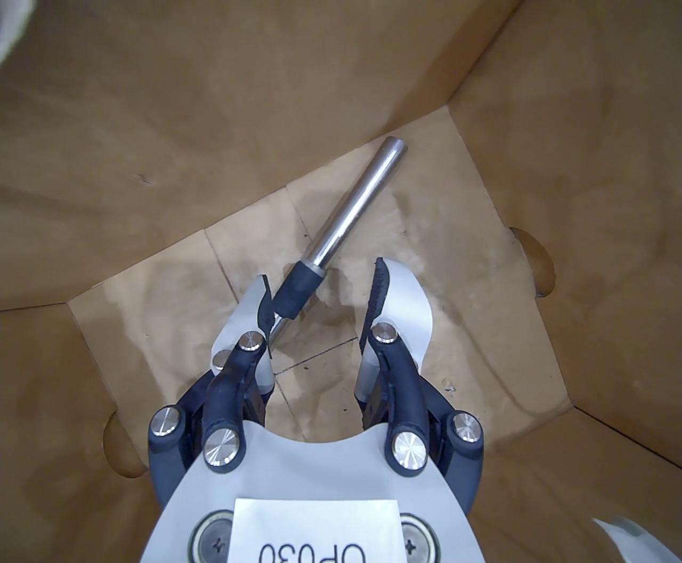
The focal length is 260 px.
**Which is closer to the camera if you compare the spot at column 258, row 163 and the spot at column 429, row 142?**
the spot at column 258, row 163

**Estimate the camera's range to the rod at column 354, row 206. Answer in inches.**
5.9 inches

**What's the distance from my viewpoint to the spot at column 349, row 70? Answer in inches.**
3.5 inches

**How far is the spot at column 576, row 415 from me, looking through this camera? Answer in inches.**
6.1 inches

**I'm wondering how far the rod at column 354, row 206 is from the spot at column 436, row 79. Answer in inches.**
3.0 inches

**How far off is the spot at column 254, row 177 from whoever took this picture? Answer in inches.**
5.2 inches

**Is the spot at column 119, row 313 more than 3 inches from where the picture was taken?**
yes

